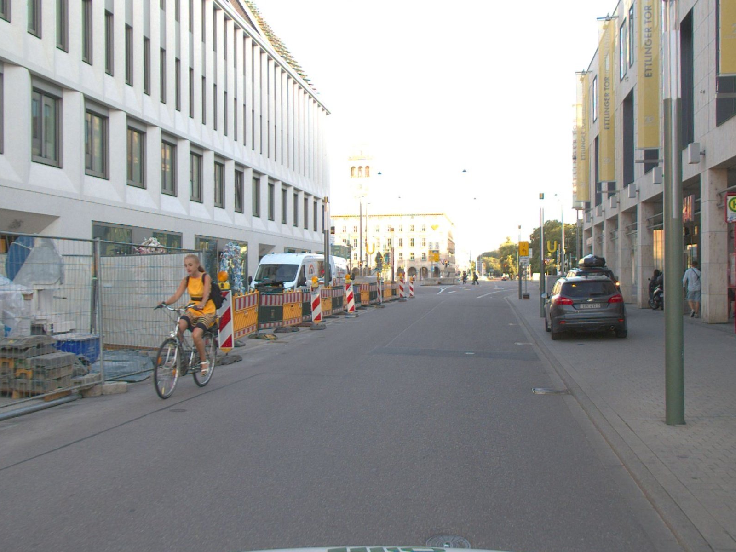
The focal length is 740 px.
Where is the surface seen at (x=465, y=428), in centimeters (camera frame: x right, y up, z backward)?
(99, -147, -755)

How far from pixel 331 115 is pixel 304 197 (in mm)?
10245

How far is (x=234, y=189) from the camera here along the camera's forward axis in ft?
112

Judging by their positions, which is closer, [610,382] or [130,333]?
[610,382]

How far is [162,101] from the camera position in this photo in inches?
1050

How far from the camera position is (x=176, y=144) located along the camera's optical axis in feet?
93.0

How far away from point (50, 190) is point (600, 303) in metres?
14.4

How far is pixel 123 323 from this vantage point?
48.6 feet

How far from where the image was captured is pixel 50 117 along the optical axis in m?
20.9

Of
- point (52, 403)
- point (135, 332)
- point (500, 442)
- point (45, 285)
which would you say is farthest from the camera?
point (135, 332)

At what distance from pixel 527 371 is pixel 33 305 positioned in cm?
843

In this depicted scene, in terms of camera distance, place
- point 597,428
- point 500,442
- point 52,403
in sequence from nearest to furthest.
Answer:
point 500,442, point 597,428, point 52,403

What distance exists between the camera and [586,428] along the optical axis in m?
7.86

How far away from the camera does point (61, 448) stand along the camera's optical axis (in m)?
6.35

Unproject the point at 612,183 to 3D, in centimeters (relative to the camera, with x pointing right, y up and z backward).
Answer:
(1318, 473, -4037)

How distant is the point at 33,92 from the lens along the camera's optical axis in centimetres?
1936

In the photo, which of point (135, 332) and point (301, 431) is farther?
point (135, 332)

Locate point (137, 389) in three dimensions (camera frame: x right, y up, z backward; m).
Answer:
(-3.15, -1.48, -10.07)

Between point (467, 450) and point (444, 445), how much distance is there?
11.3 inches

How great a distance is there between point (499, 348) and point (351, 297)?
12653mm

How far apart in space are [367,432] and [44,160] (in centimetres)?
1615

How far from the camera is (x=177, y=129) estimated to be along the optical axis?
1097 inches

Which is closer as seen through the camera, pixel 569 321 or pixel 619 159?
pixel 569 321
